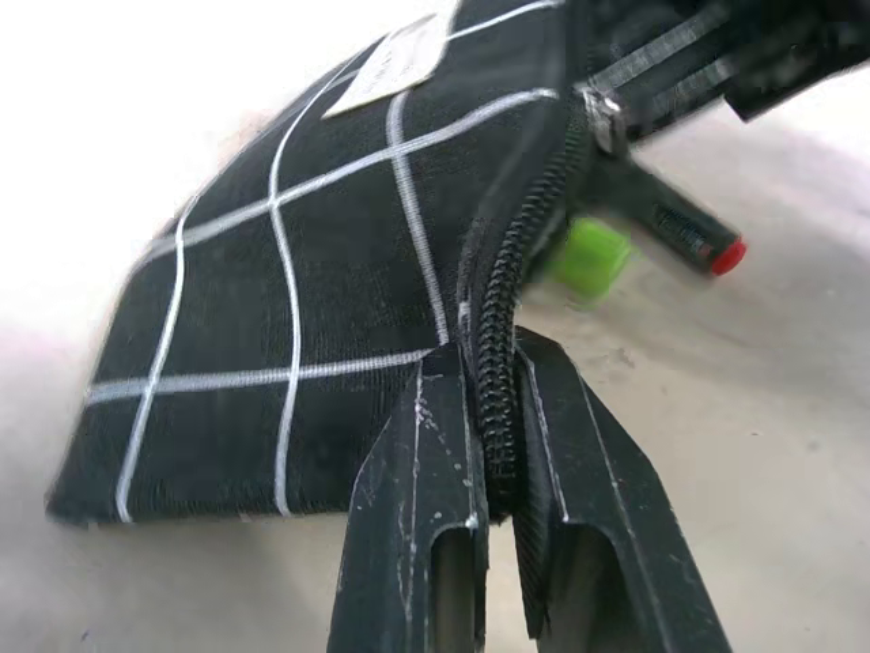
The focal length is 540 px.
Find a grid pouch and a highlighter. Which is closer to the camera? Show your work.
Grid pouch: pixel (314, 259), depth ≈ 12.5 cm
Highlighter: pixel (594, 256), depth ≈ 18.1 cm
Comparison: 12.5 < 18.1
Answer: grid pouch
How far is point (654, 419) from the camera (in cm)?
16.2
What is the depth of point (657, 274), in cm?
19.8
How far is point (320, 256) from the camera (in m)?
0.125
